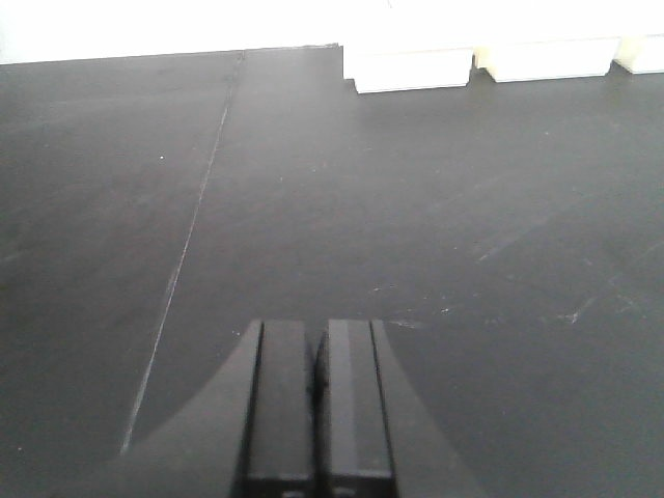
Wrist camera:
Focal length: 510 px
**Question:** How far does the point at <37, 337> lie from the point of view of this shot? No need to be exact.
**Answer:** approx. 0.30 meters

**Question:** Which one is closer to the lens, the point at <595, 166> or the point at <420, 48>, in this image?
**Answer:** the point at <595, 166>

**Question:** So is the point at <155, 447> further from the camera than 0.1 meters, would you say? Answer yes or no.
**Answer:** no

